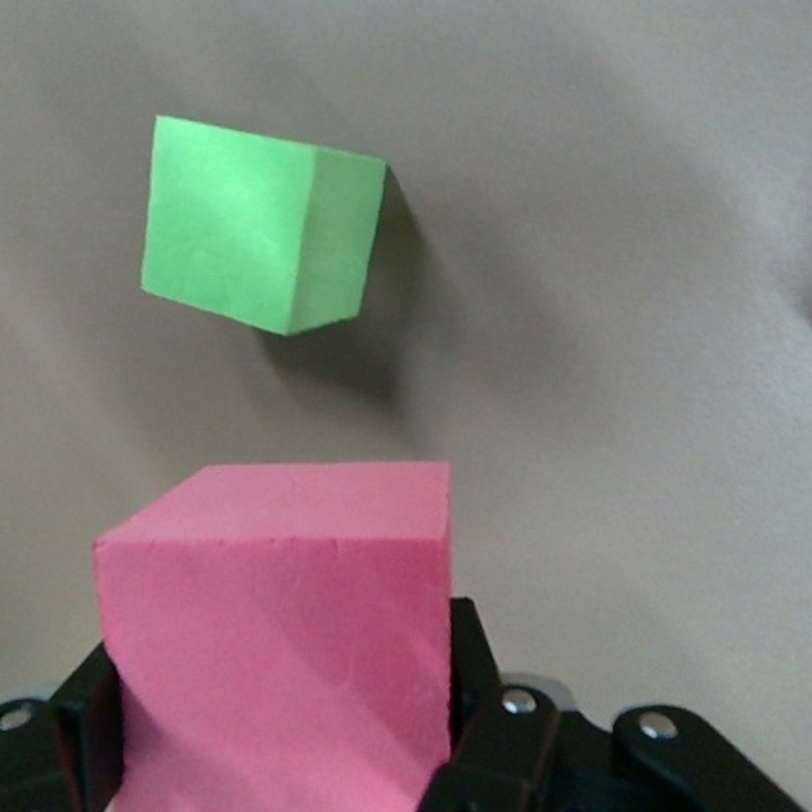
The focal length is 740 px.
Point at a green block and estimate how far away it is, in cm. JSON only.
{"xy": [262, 222], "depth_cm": 23.0}
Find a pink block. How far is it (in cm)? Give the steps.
Location: (276, 594)
Endpoints: (105, 637), (448, 637)
Apparent span = 448 − 105 = 343 px
Actual span ≈ 5.8 cm
Depth = focal length × actual span / apparent span = 740 × 5.8 / 343 = 12.5 cm
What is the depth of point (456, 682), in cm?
12.3
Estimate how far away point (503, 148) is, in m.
0.26
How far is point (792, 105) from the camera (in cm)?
21.9
